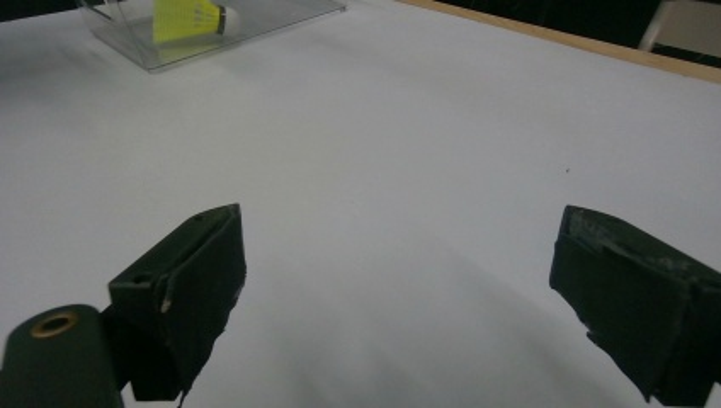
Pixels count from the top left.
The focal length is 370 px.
- Range to the point at (366, 109), in inches? A rough figure will do. Say it as you would aloud.
- eleven inches
- At what distance from the camera does the point at (257, 344) appear, in inches? A rough figure will do. Say it as you would aloud.
- six inches
- In three-dimensional space, how far apart are the point at (618, 128) and the point at (147, 107), in inches? A rough figure will do. Say it as you would aloud.
- fourteen inches
- how far is it the point at (140, 386) to the point at (366, 109)
(Unit: inches) A rough figure will do. Say it as you would aloud.
- ten inches
- What is the distance between the camera and the point at (140, 386), in inches? A rough figure will do. Say it as you would aloud.
- three inches
- When you look at this picture and think about how far things are from the camera, which would you say is nearer, the point at (330, 152) or the point at (599, 206)?
- the point at (599, 206)
- Estimate depth: the point at (147, 107). (Unit: inches) A rough figure will do. Say it as you would aloud.
- eleven inches
